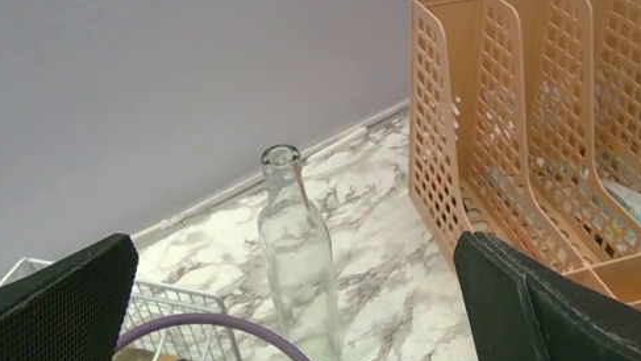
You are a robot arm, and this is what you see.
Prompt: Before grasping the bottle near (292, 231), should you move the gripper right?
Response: no

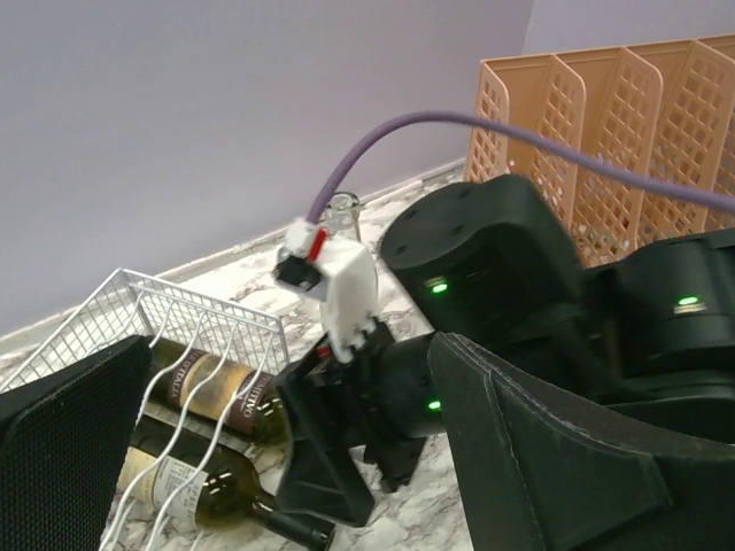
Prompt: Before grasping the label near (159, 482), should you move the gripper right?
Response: no

